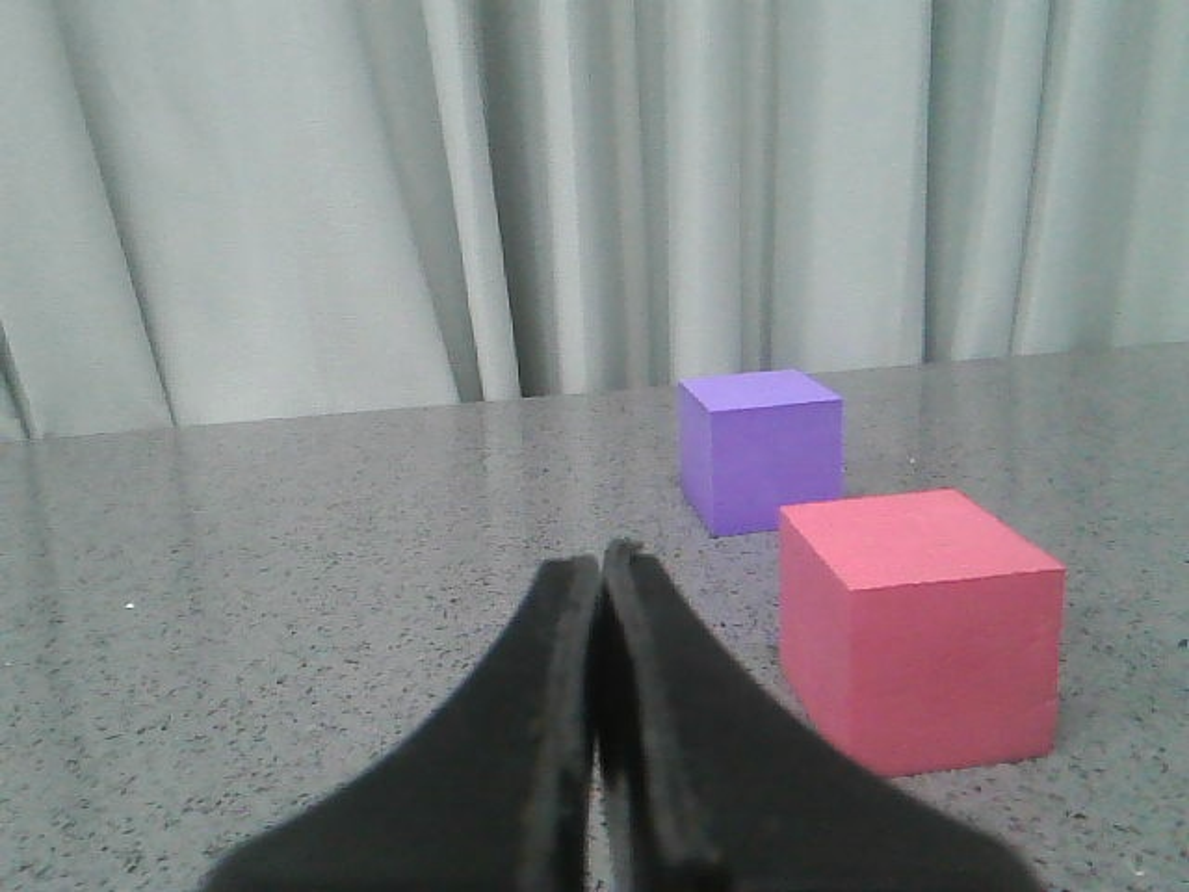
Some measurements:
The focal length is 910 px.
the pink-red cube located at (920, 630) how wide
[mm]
Something like 83 mm.
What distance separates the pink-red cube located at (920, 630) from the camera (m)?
Somewhere near 0.242 m.
